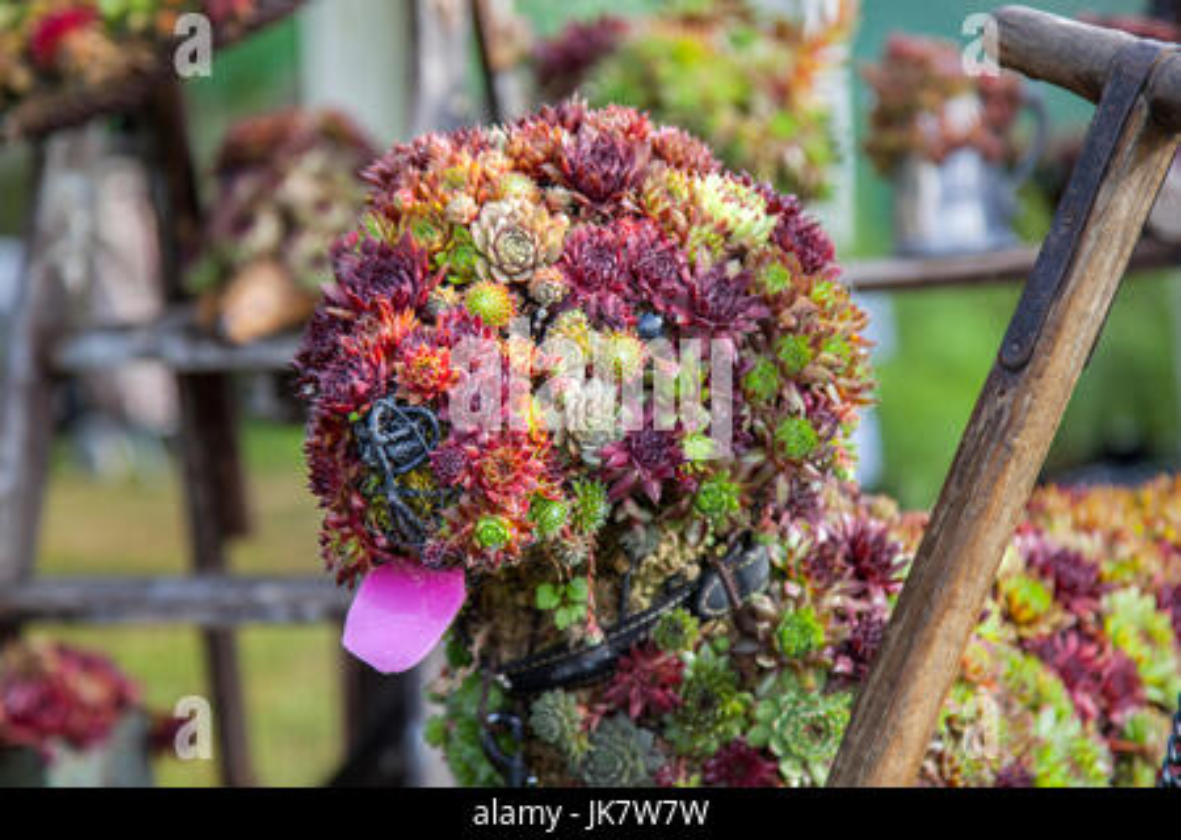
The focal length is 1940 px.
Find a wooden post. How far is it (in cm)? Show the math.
Pixel: (203, 426)
Edges: (166, 85), (240, 783)
Size in pixels = sqrt((240 - 166)^2 + (783 - 85)^2) = 702 px
Physical size: about 74.7 cm
Distance = focal length * physical size / size in pixels = 1940 * 74.7 / 702 = 206.4 cm
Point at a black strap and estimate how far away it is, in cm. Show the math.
Pixel: (641, 626)
Edges: (513, 691), (770, 560)
Size in pixels = sqrt((770 - 513)^2 + (691 - 560)^2) = 288 px
Physical size: about 17.5 cm
Distance = focal length * physical size / size in pixels = 1940 * 17.5 / 288 = 117.9 cm
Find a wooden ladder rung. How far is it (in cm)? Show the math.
Pixel: (169, 347)
Edges: (56, 347), (295, 350)
Size in pixels = sqrt((295 - 56)^2 + (350 - 347)^2) = 239 px
Physical size: about 22.6 cm
Distance = focal length * physical size / size in pixels = 1940 * 22.6 / 239 = 183.4 cm
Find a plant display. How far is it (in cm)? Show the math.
Pixel: (279, 219)
Edges: (232, 339), (321, 111)
Size in pixels = sqrt((321 - 232)^2 + (339 - 111)^2) = 245 px
Physical size: about 23.3 cm
Distance = focal length * physical size / size in pixels = 1940 * 23.3 / 245 = 184.5 cm
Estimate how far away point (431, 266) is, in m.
1.13
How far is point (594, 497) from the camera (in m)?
1.11
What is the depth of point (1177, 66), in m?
1.11
